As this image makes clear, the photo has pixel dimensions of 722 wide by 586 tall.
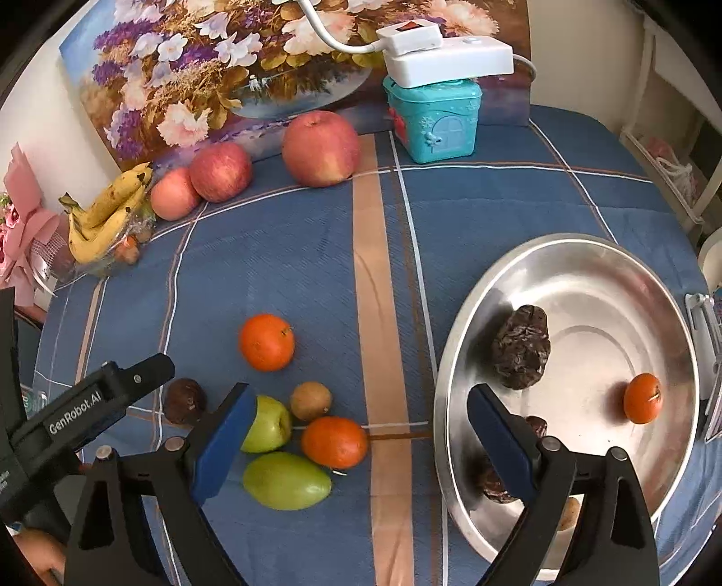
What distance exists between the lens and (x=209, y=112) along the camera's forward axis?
23.6 cm

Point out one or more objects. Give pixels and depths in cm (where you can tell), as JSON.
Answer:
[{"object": "floral painting", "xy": [253, 59]}, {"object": "small brown fruit", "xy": [310, 400], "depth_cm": 15.4}, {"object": "white power adapter", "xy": [447, 57]}, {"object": "teal toy box", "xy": [433, 120], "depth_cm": 19.5}, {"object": "steel plate", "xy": [587, 262], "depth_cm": 15.1}, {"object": "dark wrinkled fruit", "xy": [521, 354], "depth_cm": 13.1}]

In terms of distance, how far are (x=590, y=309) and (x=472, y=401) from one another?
0.14 metres

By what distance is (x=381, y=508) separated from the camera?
0.14 meters

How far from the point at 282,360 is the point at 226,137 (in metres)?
0.29

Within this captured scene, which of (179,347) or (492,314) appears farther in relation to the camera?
(179,347)

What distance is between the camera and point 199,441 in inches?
2.71

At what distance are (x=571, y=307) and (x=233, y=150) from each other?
352 millimetres

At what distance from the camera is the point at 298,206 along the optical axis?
243mm

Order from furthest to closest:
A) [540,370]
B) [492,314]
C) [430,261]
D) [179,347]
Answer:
[179,347] > [430,261] > [492,314] > [540,370]

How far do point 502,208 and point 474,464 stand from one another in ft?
0.64

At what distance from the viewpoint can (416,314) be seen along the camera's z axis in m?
0.18

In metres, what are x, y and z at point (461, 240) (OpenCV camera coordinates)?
(0.076, -0.052, 0.193)

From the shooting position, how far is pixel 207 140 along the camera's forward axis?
0.879 feet

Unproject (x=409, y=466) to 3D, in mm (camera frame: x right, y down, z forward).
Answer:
(30, 94, 146)

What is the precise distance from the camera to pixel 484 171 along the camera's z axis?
0.22 meters

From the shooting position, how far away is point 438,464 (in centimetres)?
11.8

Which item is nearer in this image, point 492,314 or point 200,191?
point 492,314
